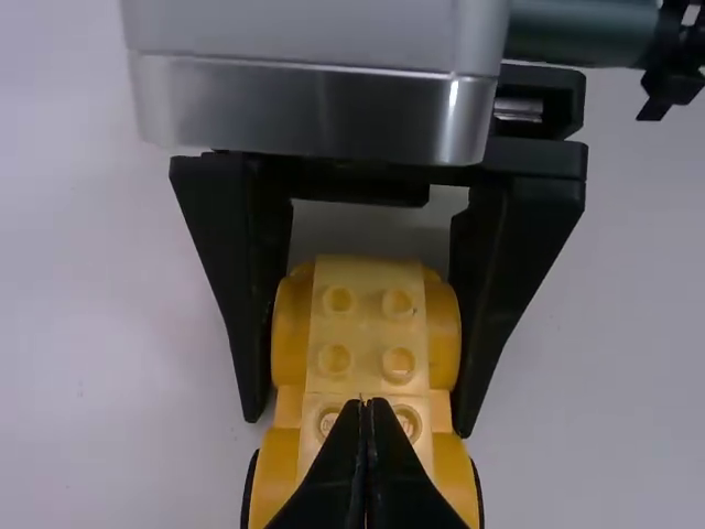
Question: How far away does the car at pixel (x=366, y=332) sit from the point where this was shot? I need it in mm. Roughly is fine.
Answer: 115 millimeters

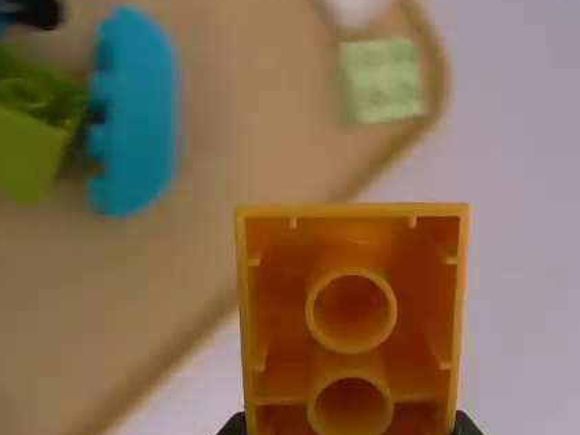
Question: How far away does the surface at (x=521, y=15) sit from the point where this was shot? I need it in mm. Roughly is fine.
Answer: 279 millimeters

